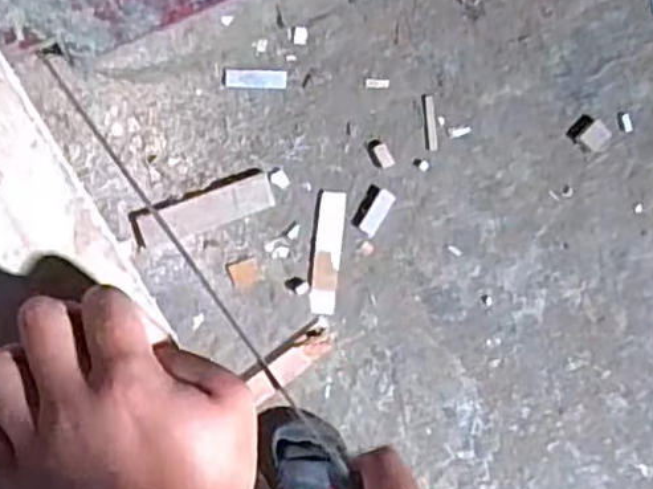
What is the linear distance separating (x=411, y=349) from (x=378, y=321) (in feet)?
0.193

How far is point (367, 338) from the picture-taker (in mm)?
1102

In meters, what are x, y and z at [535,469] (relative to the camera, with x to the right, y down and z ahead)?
(0.288, 0.312, 1.148)

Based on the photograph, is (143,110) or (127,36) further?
(143,110)

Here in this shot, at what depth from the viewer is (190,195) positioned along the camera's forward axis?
1058mm

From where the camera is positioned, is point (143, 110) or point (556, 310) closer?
point (143, 110)

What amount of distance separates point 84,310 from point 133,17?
0.663m

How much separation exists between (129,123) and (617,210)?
67.1 centimetres

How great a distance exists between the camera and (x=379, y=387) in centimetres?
110.3

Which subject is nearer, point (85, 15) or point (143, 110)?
point (85, 15)

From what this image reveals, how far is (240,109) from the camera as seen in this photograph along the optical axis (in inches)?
41.78

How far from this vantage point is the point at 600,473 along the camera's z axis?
1164 mm

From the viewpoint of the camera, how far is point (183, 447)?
312mm

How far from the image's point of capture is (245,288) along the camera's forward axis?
1070 mm

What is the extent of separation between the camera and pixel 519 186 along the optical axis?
1130mm

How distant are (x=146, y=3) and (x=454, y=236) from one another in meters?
0.498

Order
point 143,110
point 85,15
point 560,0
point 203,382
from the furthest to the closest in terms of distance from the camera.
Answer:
point 560,0 > point 143,110 > point 85,15 > point 203,382

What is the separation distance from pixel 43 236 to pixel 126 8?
631 mm

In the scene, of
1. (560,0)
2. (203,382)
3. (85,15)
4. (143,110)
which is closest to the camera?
(203,382)

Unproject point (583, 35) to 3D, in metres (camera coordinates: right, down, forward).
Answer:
(0.345, -0.282, 1.144)

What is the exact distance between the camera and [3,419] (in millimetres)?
320

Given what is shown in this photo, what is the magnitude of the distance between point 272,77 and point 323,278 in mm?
272

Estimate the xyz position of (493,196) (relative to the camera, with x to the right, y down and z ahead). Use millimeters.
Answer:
(223, -64, 1125)
